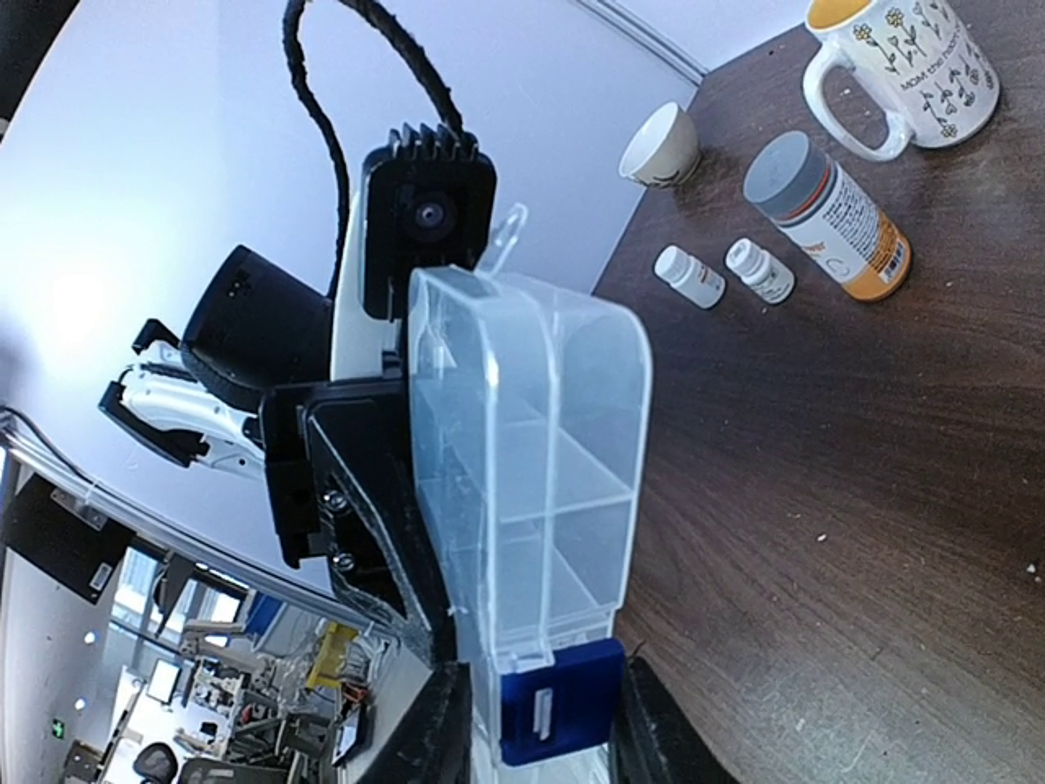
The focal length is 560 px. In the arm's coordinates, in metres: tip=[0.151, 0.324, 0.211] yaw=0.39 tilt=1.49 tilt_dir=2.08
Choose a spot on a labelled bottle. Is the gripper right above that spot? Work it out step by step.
Labelled bottle: pixel (795, 187)
Spot straight below the gripper: (948, 741)
Gap right in the image ≈ 0.114 m (as if seen from straight overhead; perspective puts the point's pixel left of the landing spot)
Gap up in the image ≈ 0.219 m
Image right, in the arm's axes = (cos(yaw), sin(yaw)) = (cos(0.39), sin(0.39)) = (0.925, 0.380)
Image up, in the arm's axes = (-sin(yaw), cos(yaw)) = (-0.380, 0.925)
Move = gap right · image right + gap up · image up = 0.114 · (0.925, 0.380) + 0.219 · (-0.380, 0.925) = (0.022, 0.246) m
New position = tip + move = (0.151, 0.324) + (0.022, 0.246) = (0.173, 0.570) m
Distance to move = √(0.022² + 0.246²) = 0.247 m
Lined up (within 0.02 m)? 0.247 ≥ 0.02, so no
